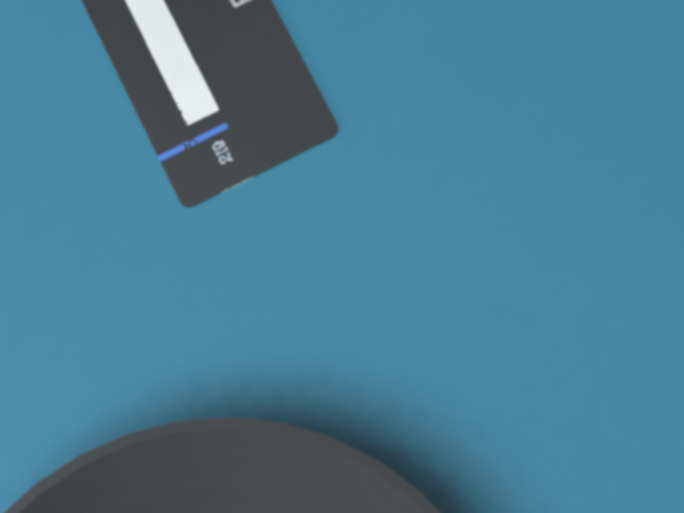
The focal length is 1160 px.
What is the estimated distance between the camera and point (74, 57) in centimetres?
37.5

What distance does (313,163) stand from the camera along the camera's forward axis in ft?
1.176

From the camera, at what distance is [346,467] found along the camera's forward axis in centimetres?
31.3

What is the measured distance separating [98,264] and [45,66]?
0.068 meters

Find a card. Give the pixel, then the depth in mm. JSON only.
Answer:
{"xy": [206, 60], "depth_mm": 369}

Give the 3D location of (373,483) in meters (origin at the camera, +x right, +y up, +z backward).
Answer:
(0.009, -0.061, -0.311)

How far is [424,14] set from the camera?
0.367 m

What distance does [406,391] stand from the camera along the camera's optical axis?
0.338m

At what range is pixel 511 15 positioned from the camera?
365mm

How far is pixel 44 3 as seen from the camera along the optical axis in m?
0.380

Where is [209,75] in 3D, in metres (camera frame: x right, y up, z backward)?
(-0.041, 0.057, -0.368)

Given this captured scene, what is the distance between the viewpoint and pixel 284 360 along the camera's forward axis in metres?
0.344
